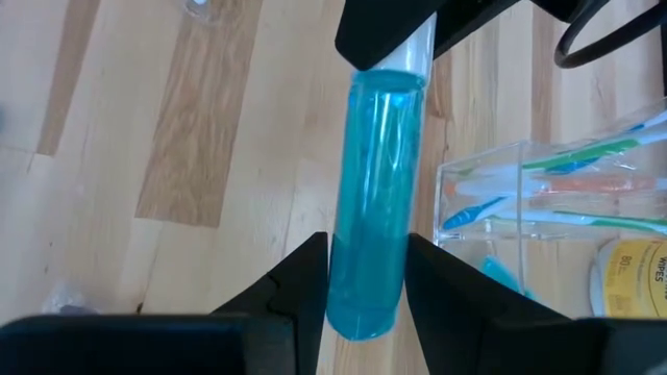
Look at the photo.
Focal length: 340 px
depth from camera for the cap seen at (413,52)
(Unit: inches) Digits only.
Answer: 3.4
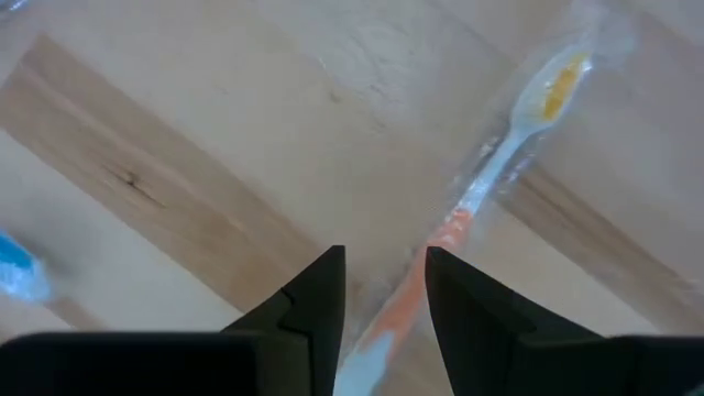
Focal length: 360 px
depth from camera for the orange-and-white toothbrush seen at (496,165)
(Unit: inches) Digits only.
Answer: 5.1
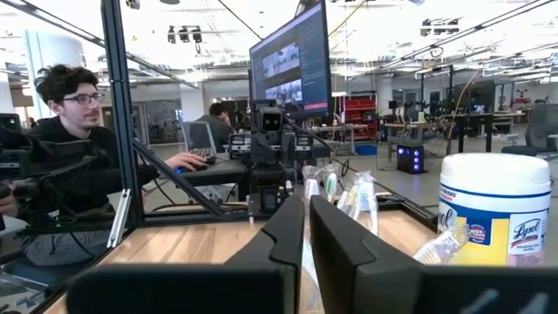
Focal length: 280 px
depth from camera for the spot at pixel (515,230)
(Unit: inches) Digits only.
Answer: 12.1
